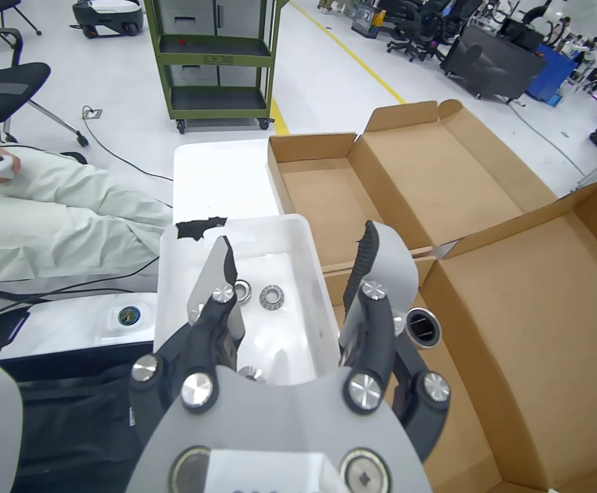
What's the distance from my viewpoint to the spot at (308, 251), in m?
0.31 m
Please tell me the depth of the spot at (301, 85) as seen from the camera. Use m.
2.14 m
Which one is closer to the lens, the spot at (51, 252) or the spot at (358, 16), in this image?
The spot at (51, 252)
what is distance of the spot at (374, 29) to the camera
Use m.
3.23 m
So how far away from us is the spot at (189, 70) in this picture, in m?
1.52 m
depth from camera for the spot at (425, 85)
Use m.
2.55 m
